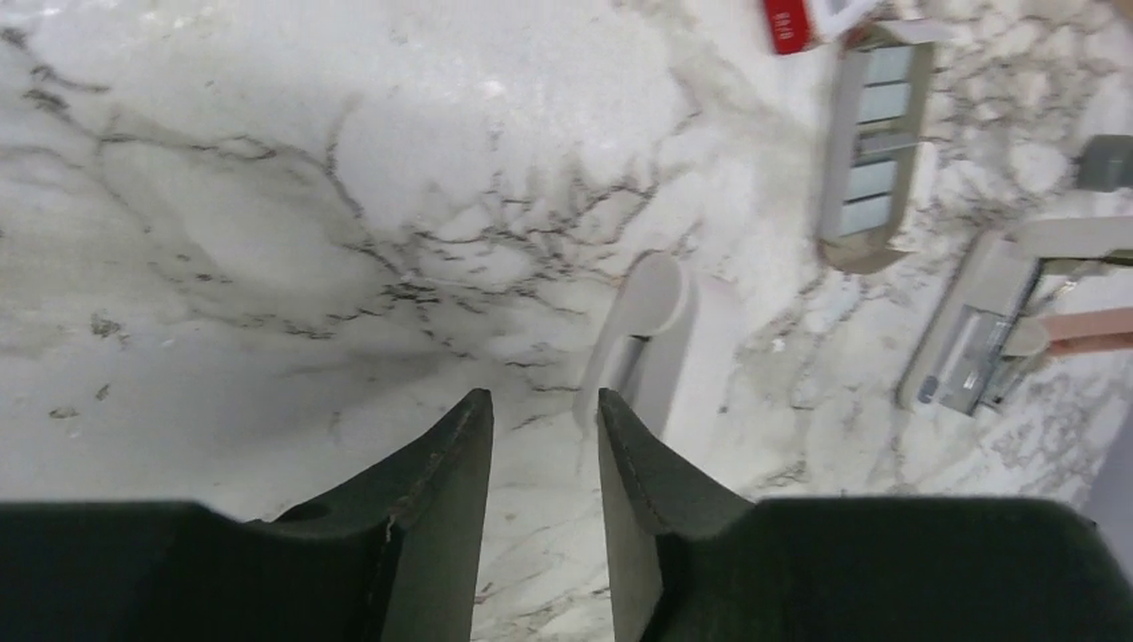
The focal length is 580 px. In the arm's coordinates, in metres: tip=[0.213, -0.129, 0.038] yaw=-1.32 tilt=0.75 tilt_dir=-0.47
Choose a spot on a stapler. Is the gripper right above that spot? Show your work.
Stapler: at (663, 355)
Spot straight below the gripper: (497, 364)
Gap right in the image ≈ 0.040 m
Gap up in the image ≈ 0.004 m
Image right, in the arm's axes = (cos(yaw), sin(yaw)) = (cos(-1.32), sin(-1.32)) = (0.248, -0.969)
Image up, in the arm's axes = (-sin(yaw), cos(yaw)) = (0.969, 0.248)
Move = gap right × image right + gap up × image up = 0.040 × (0.248, -0.969) + 0.004 × (0.969, 0.248) = (0.014, -0.038) m
New position = tip + move = (0.213, -0.129) + (0.014, -0.038) = (0.227, -0.167) m
Distance to move = √(0.014² + (-0.038)²) = 0.040 m
Lined up (within 0.02 m)? 0.040 ≥ 0.02, so no
